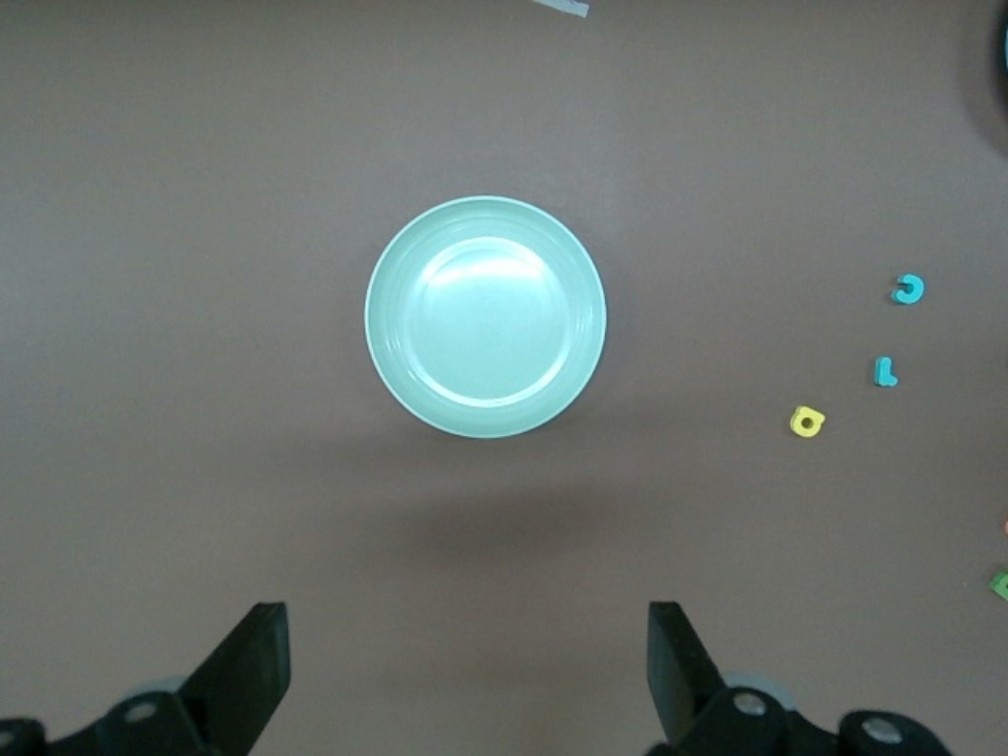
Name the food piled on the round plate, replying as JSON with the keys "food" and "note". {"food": null, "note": "The round plate is empty."}
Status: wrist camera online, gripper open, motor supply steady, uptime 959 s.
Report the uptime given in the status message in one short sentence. The uptime is 959 s.
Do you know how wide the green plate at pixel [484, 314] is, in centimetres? Approx. 19.8 centimeters.
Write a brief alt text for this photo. Plate and small colourful letters between gripper fingers
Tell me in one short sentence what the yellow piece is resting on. The yellow piece is resting on a plain grey-brown surface.
